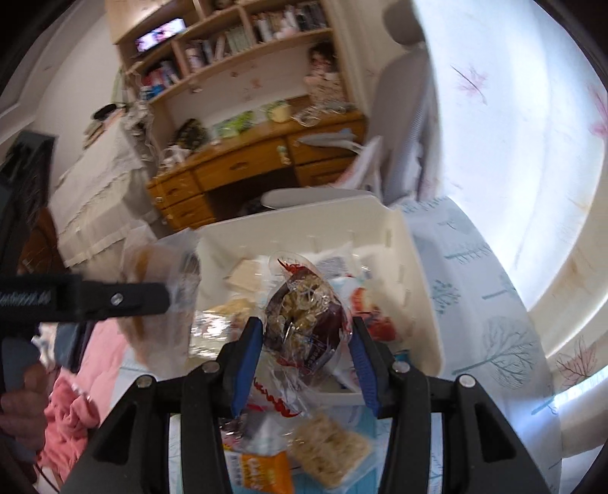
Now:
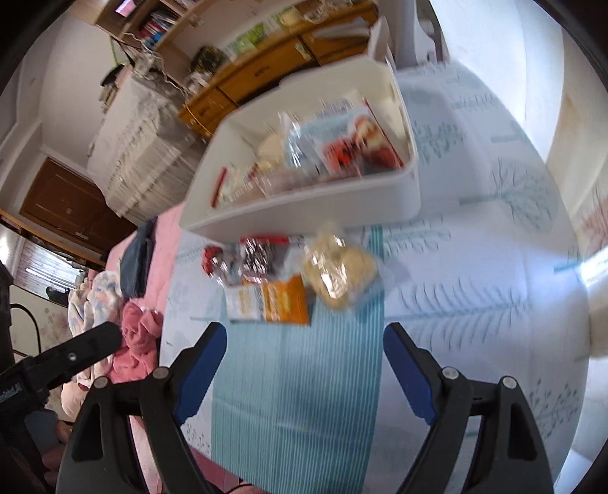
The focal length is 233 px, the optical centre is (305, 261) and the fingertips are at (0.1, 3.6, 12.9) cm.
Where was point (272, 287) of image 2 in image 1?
[254, 461]
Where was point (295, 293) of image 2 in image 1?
[281, 469]
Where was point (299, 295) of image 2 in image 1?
[285, 471]
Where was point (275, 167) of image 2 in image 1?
[249, 310]
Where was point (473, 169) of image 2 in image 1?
[466, 334]
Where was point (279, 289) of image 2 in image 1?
[263, 465]
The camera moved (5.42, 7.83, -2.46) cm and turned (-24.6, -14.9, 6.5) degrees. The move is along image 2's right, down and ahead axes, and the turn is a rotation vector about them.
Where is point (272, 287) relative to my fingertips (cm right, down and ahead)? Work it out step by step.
Same point in image 1: (254, 461)
Lens distortion: too large to triangulate
Estimated depth ≈ 25.0 cm
Right of the camera = (x − centre x) × depth / focal length = (272 − 305) × 25.0 / 233 = -3.5 cm
Down from the camera = (y − centre y) × depth / focal length = (287 − 261) × 25.0 / 233 = 2.8 cm
From the fingertips = (right, down, depth) − fingertips = (-3.5, 2.8, 25.0) − (0.1, 3.6, 12.9) = (-3.6, -0.8, 12.1) cm
If I closed now, would that point be between the fingertips? no
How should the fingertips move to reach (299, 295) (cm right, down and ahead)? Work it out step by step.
Same point in image 1: (285, 471)
Lens distortion: noticeable, but triangulation still works here
With the camera's turn undone = (285, 471) rotated by (24.6, 14.9, -6.5) degrees = (359, 334)
Parallax in x = 359 − 299 = 60 px
Pixels from centre = 359 − 305 = 54 px
Depth = (focal length × move right − pixels from centre × move ahead) / parallax = (233 × 5.42 − 54 × (-2.46)) / 60 = (1262.86 − (-132.84)) / 60 = 1395.7 / 60 = 23.3 cm
Right of the camera = (x − centre x) × depth / focal length = (299 − 305) × 23.3 / 233 = -0.6 cm
Down from the camera = (y − centre y) × depth / focal length = (295 − 261) × 23.3 / 233 = 3.4 cm
From the fingertips = (right, down, depth) − fingertips = (-0.6, 3.4, 23.3) − (0.1, 3.6, 12.9) = (-0.7, -0.2, 10.4) cm
If I closed now, would that point be between the fingertips? no
